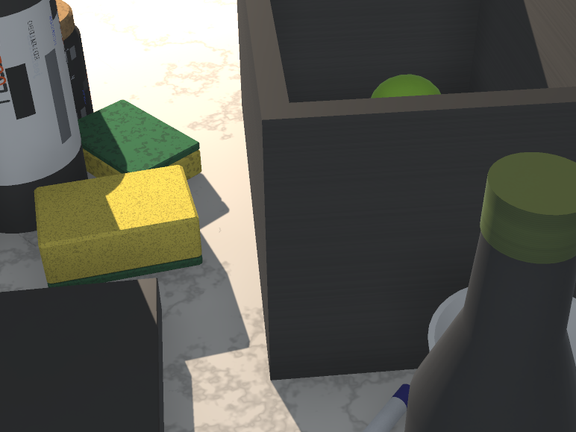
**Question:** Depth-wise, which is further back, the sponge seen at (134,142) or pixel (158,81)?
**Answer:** I'd go with pixel (158,81).

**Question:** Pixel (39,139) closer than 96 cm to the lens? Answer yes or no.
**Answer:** yes

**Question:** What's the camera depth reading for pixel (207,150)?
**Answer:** It's 67.5 cm away.

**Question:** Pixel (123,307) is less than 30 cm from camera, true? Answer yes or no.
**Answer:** no

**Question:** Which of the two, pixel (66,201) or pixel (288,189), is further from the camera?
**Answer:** Probably pixel (66,201).

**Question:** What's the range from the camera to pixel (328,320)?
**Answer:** Around 46.6 cm.

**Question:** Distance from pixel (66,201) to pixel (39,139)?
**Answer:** Close to 4.3 cm.

